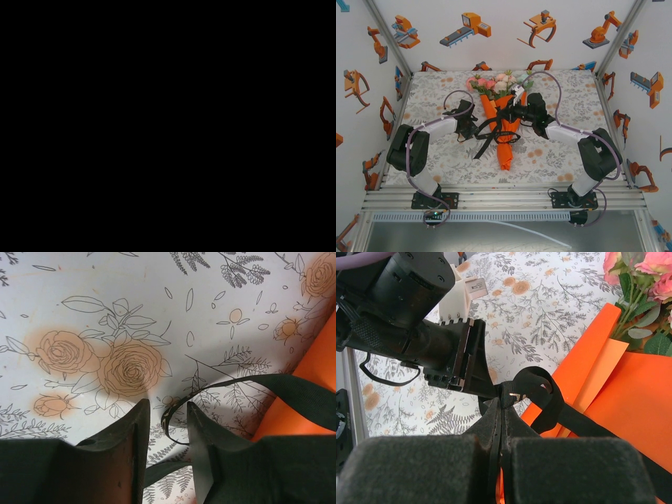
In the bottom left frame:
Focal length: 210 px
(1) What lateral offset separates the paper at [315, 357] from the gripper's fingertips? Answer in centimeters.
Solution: 10 to the right
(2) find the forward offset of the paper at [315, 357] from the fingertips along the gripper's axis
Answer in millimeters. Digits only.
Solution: 20
